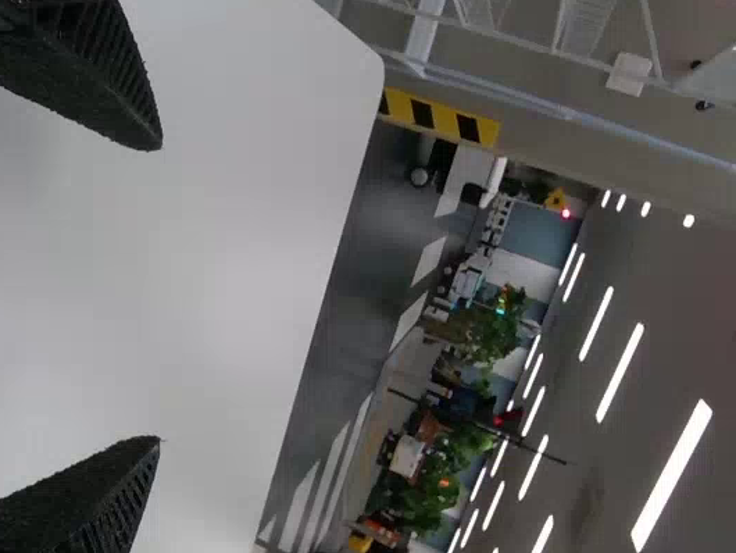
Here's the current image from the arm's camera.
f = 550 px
What's the depth to the point at column 631, row 370?
594cm
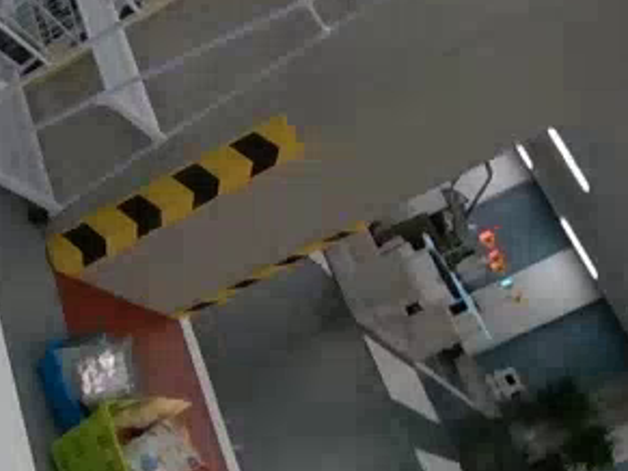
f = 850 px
What's the depth to the point at column 26, row 459?
48cm
